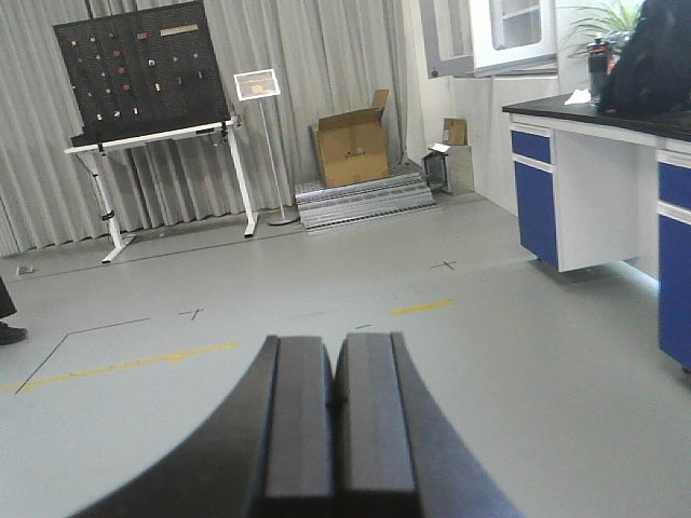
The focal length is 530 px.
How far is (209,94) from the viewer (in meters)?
3.641

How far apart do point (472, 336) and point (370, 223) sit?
1.764 m

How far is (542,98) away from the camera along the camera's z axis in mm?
2449

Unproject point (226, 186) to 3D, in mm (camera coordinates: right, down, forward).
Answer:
(-899, -404, 4464)

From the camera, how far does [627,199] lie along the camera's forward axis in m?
2.141

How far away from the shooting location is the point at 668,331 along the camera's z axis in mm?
1557

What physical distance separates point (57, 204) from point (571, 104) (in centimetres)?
399.4

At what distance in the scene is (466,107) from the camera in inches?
154.45

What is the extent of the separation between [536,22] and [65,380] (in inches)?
100.63

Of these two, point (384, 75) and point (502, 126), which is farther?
point (384, 75)

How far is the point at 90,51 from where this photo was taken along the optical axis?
3537 millimetres

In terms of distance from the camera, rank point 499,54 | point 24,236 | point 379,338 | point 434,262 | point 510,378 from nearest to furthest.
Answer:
point 379,338 < point 510,378 < point 499,54 < point 434,262 < point 24,236

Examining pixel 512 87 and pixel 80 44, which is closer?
pixel 512 87

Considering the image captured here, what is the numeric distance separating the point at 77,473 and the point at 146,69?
2.716 m

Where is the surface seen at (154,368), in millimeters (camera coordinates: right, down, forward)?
(-729, 547, 2185)

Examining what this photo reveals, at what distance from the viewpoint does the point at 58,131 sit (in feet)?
14.154

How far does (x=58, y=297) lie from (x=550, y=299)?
2.785 metres

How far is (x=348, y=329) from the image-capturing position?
2.227 meters

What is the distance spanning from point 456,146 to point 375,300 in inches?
76.64

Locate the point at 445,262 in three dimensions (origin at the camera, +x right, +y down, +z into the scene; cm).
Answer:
(58.0, 14.8, 277.8)

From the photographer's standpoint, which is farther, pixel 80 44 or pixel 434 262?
pixel 80 44

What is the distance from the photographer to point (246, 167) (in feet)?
14.648

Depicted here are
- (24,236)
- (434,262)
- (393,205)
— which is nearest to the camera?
(434,262)
